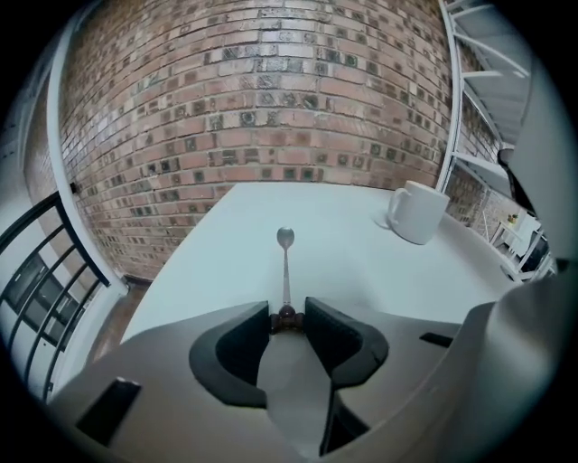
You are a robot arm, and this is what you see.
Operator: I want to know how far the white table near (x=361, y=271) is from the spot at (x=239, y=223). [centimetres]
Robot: 19.6 centimeters
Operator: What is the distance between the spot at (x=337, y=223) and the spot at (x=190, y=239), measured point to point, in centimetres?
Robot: 24.6 centimeters
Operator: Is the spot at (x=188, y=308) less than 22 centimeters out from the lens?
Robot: yes
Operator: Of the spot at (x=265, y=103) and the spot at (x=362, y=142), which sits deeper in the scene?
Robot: the spot at (x=362, y=142)
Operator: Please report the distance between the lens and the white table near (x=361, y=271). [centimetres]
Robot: 14.8 centimeters
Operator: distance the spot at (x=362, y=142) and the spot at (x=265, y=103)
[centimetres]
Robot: 35.4 centimeters
